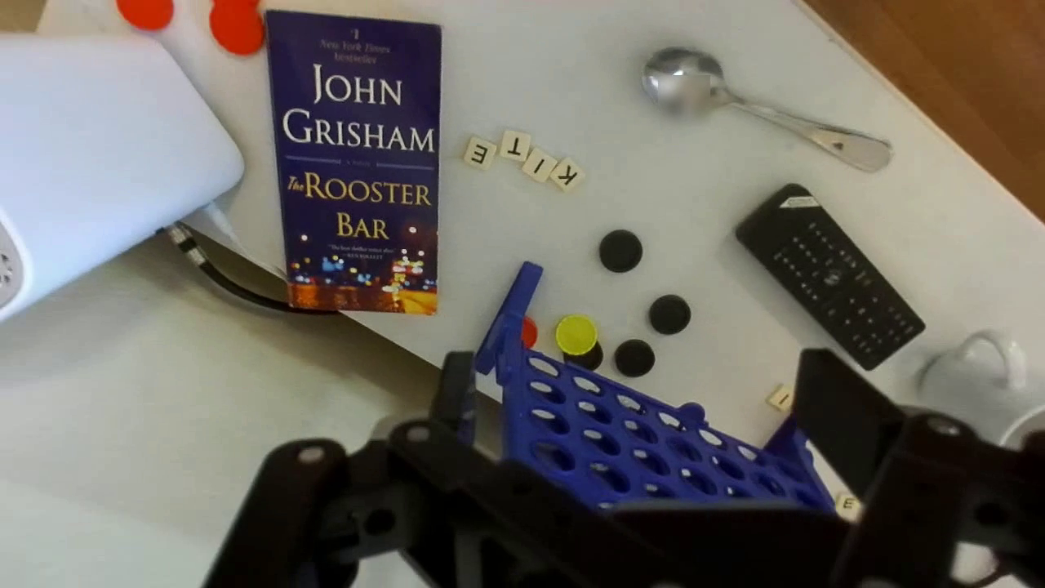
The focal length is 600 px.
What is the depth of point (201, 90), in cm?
39.7
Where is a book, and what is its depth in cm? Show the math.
Location: (353, 66)
Edges: (277, 161), (438, 163)
Size in pixels = √((438 - 277)² + (163 - 161)²) = 161 px
Real size ≈ 10.4 cm
Distance = focal length × real size / size in pixels = 600 × 10.4 / 161 = 38.8 cm
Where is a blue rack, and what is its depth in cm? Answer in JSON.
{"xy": [625, 447], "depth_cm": 36.8}
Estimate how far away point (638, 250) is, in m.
0.44
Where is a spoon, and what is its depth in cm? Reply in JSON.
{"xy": [683, 82], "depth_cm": 37.2}
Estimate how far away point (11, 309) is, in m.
0.23
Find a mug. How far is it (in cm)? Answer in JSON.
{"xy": [977, 389], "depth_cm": 44.0}
